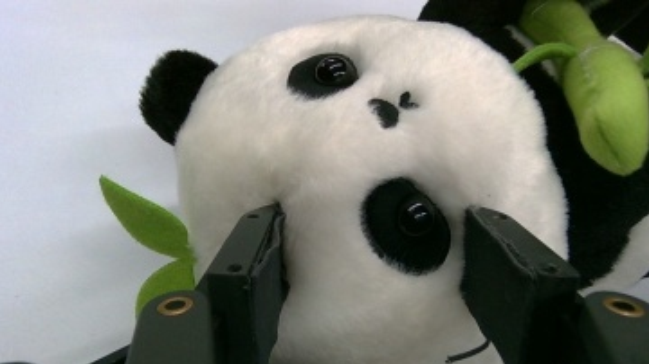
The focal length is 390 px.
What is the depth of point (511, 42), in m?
0.142
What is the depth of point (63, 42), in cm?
22.4
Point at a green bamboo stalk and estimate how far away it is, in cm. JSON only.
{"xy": [603, 100], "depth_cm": 10.2}
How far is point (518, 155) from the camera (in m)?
0.093
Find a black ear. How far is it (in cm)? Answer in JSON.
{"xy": [172, 89], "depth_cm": 12.3}
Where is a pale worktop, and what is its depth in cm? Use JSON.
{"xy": [38, 181], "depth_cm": 17.1}
